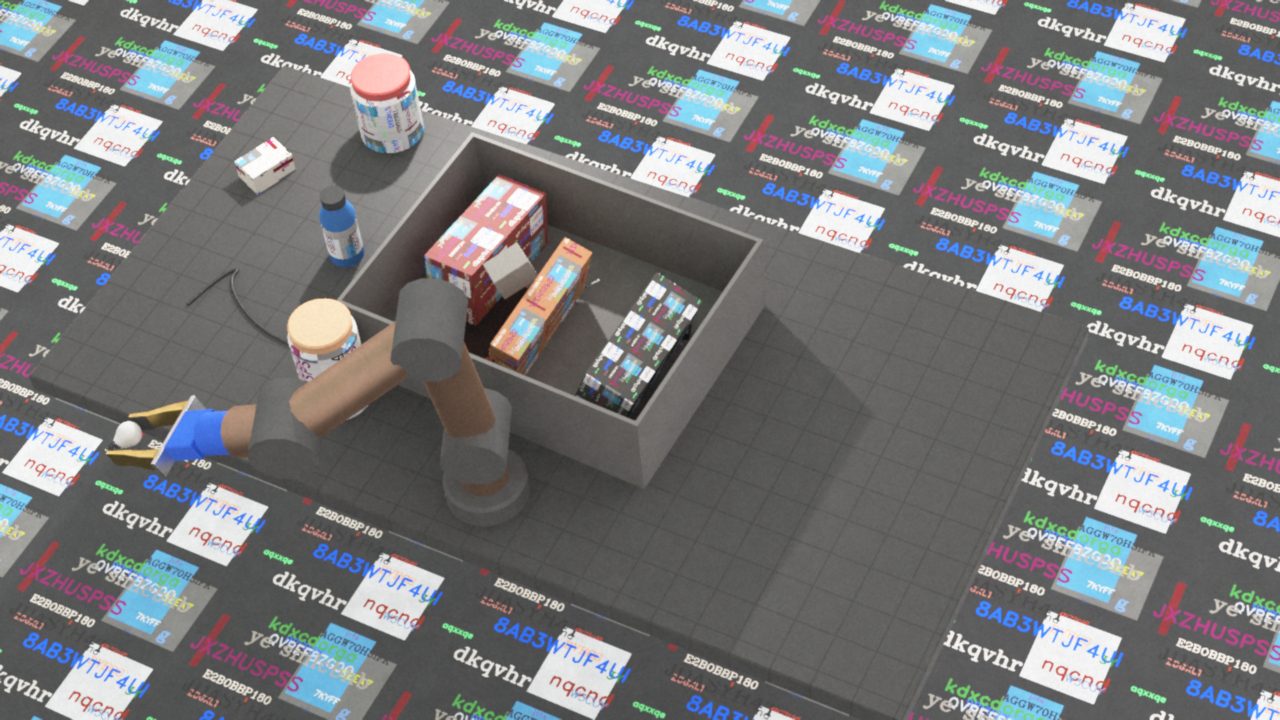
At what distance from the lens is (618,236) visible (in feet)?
8.806

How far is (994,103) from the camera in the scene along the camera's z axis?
3.798 m

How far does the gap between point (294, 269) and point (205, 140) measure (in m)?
1.218

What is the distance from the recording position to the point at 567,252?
8.454ft

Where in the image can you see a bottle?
(340, 228)

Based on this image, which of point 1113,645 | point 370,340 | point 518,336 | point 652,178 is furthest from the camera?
point 652,178

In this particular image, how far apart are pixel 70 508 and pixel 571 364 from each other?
1144 millimetres

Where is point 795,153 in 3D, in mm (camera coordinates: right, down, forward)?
(266, -353, 3755)

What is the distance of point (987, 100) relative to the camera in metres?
3.803

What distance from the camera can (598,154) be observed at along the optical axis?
12.414 ft

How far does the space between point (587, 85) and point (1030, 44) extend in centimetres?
78.6

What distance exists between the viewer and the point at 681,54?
3.923 meters

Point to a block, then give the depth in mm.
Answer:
[510, 270], 2545 mm

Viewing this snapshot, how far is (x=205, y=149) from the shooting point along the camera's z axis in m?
3.853

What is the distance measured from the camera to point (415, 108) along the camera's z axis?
110.56 inches

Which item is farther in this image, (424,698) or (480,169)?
(424,698)

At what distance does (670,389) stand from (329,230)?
0.507m

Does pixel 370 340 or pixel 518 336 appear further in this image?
pixel 518 336

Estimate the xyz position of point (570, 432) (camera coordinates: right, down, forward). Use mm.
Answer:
(-78, 82, 2480)
